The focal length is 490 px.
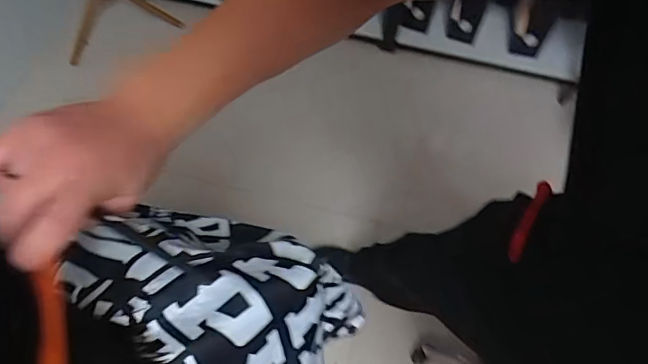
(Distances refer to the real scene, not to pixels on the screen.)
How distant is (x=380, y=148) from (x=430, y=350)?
0.661m

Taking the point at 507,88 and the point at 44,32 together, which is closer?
the point at 44,32

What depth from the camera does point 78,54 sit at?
5.072 feet

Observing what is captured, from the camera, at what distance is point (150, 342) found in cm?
35.3

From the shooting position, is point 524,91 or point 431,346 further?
point 524,91

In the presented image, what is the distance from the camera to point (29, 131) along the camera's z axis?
30.7 cm

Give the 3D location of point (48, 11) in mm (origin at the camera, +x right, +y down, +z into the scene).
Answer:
(-797, -496, 1412)

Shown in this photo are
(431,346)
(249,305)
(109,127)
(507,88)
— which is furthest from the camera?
(507,88)

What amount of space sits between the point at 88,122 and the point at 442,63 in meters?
1.364

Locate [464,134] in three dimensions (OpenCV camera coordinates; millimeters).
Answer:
(467, -159, 1623)

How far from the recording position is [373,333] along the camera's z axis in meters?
1.202

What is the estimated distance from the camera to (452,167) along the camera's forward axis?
163.9 cm

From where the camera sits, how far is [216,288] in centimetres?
40.7

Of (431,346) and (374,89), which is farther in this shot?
(374,89)

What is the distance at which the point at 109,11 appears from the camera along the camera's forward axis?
1523 mm

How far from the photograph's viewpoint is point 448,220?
1.607 metres

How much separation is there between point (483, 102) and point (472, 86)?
0.218 ft

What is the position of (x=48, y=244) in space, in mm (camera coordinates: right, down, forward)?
(-151, 34, 267)

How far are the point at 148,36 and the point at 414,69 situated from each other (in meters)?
0.883

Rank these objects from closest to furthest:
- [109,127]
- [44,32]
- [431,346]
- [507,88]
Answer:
[109,127] < [431,346] < [44,32] < [507,88]

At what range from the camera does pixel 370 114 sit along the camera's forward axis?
152.5 cm

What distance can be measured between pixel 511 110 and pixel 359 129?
52.2 centimetres

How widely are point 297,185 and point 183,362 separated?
3.662 ft
